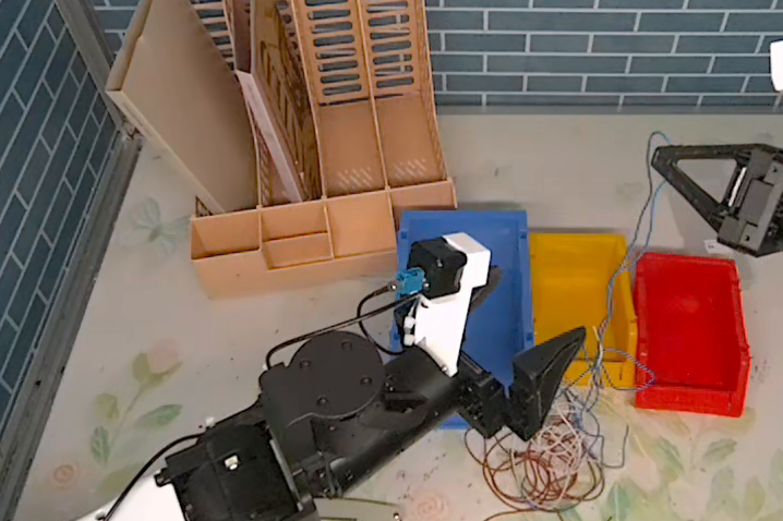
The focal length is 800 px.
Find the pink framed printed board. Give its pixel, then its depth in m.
(268, 91), 0.904 m
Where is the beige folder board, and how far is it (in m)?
(170, 72), 0.990 m
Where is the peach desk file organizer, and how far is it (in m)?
(314, 70), 1.161 m
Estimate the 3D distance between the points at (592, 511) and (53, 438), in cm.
61.1
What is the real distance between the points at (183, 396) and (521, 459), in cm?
40.2
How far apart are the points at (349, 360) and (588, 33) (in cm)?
79.1
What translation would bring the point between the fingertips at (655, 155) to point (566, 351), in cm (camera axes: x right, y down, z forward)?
-6.3, 14.4, 1.3
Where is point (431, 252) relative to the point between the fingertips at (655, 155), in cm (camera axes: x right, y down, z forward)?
-15.8, 6.5, -5.9
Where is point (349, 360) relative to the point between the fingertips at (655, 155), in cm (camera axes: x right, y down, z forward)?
-20.4, 12.6, -9.6
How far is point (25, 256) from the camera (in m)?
1.003
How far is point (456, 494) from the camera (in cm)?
86.9
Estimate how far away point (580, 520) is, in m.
0.850
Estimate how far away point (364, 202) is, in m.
1.018
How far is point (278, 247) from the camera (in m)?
1.000
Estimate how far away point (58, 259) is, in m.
1.094
